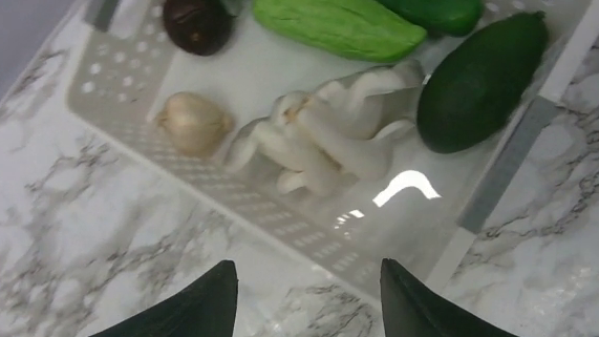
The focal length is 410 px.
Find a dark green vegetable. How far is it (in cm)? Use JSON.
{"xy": [470, 98], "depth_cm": 24.8}
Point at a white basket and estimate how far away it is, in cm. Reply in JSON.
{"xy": [125, 80], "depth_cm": 32.7}
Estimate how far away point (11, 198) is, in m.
0.414
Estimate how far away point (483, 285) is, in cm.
30.4
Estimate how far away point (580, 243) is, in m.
0.286
